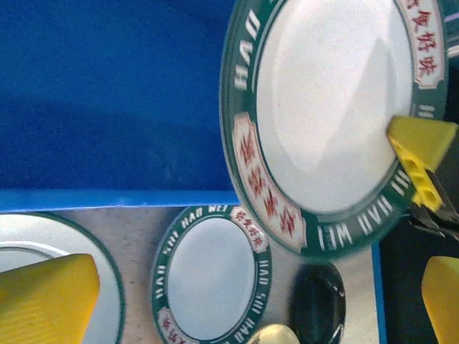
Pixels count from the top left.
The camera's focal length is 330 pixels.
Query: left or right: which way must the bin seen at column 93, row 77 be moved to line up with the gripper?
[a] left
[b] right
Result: b
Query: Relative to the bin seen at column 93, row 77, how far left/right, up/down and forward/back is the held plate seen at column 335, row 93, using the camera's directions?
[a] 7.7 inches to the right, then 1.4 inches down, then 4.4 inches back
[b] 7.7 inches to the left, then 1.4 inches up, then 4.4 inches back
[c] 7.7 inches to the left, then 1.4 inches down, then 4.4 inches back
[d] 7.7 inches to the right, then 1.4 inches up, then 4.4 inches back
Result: a
